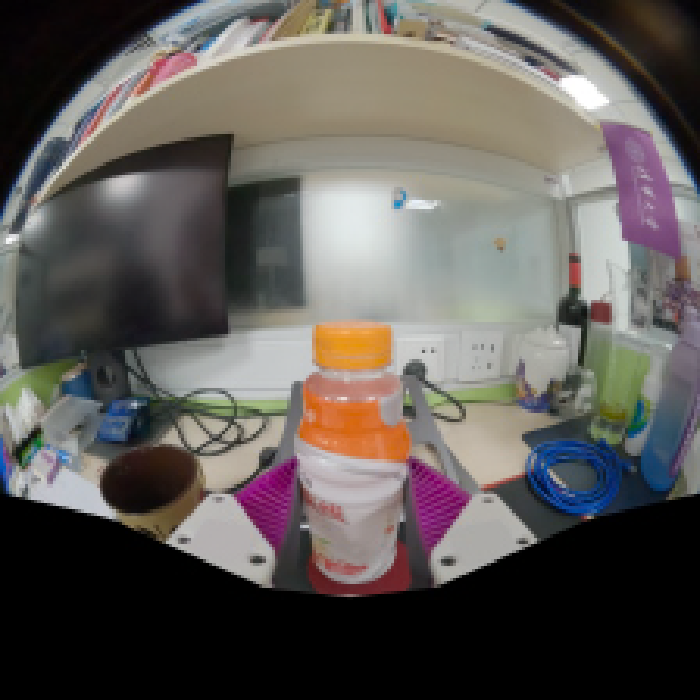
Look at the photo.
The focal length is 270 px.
[INFO] line length the surface at (173, 151) to the orange-capped bottle @ (354, 439): 457 millimeters
[INFO] larger camera distance the surface at (207, 314) or the brown cup @ (148, 485): The surface at (207, 314)
[INFO] farthest of the orange-capped bottle @ (354, 439) and the surface at (289, 179): The surface at (289, 179)
